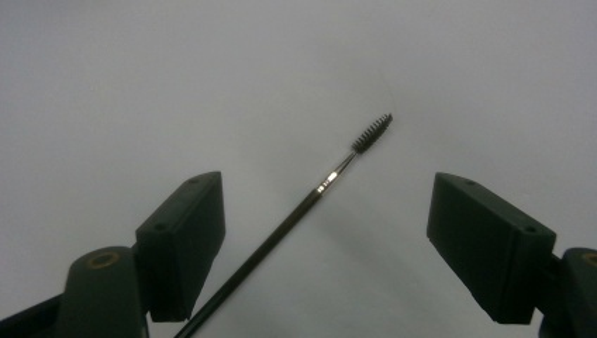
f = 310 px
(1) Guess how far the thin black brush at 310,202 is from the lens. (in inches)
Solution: Maybe 6.4 inches.
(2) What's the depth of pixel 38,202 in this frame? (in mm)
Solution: Around 164 millimetres.
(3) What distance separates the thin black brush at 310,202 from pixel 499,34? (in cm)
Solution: Approximately 15.4 centimetres.
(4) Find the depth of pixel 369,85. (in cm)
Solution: About 17.8 centimetres.
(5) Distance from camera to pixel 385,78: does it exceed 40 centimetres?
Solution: No.
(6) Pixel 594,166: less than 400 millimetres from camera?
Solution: Yes.
